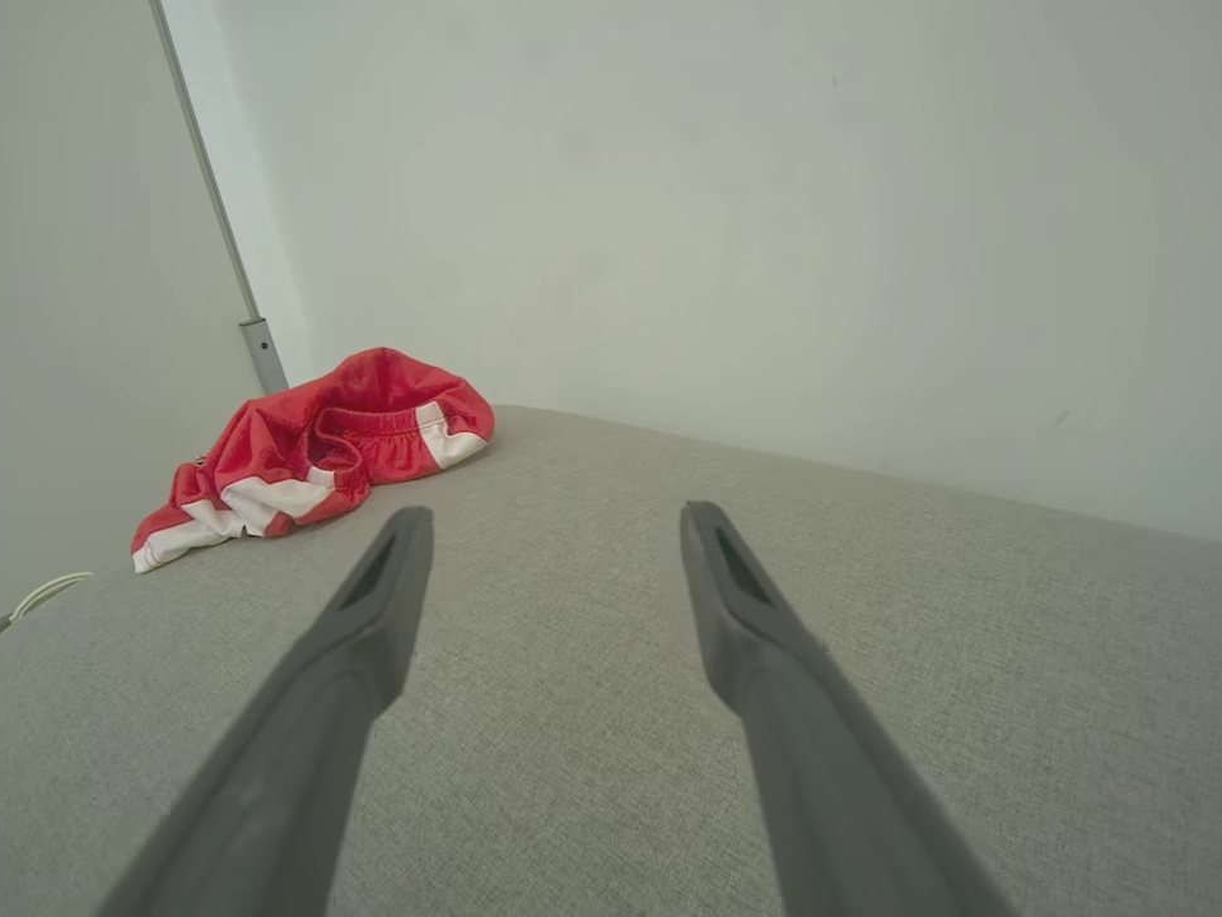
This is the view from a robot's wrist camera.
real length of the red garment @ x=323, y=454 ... 9.6 in.
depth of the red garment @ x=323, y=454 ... 18.1 in.
